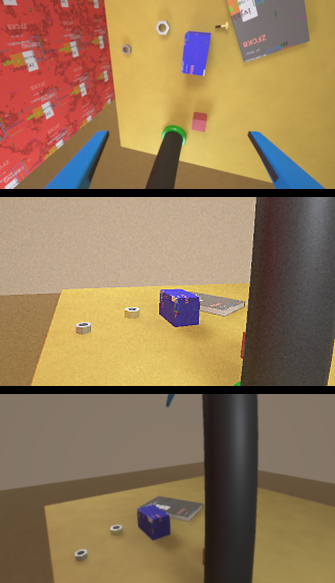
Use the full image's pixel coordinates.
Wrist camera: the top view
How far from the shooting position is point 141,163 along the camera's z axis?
200.0 centimetres

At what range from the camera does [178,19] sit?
41.0 centimetres

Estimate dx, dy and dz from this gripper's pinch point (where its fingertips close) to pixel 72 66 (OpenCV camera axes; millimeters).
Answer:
(-407, -144, 561)

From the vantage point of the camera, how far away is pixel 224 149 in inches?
21.95

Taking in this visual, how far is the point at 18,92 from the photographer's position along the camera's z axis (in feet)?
1.61

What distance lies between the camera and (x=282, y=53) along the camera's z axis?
388 mm

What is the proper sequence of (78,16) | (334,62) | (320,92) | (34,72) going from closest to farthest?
(334,62), (320,92), (34,72), (78,16)

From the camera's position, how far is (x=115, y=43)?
18.96 inches

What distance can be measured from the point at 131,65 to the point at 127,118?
214mm

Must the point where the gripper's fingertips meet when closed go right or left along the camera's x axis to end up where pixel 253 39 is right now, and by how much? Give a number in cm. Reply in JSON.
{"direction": "right", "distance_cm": 19.2}

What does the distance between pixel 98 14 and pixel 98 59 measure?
8.43 inches

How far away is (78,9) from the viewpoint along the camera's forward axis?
66.2cm

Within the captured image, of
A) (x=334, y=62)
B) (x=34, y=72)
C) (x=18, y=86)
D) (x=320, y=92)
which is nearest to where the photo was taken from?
(x=334, y=62)

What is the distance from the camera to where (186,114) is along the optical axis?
531 mm

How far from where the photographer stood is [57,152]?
2370mm

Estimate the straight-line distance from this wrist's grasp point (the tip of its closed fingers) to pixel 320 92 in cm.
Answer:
47.5

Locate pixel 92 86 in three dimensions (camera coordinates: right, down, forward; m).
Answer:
(-0.382, -0.039, 0.820)

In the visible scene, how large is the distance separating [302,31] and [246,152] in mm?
385

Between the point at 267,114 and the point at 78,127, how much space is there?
0.78 metres

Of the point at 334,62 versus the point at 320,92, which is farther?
the point at 320,92

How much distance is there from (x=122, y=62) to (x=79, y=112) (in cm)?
42.3

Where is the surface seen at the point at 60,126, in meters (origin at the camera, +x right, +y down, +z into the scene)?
(-0.441, 0.131, 0.665)

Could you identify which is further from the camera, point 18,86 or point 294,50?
point 18,86

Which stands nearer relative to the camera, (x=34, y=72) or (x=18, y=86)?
(x=18, y=86)

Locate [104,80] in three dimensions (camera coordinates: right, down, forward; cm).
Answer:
(-35.7, -8.2, 91.4)

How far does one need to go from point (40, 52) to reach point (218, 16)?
1.859ft
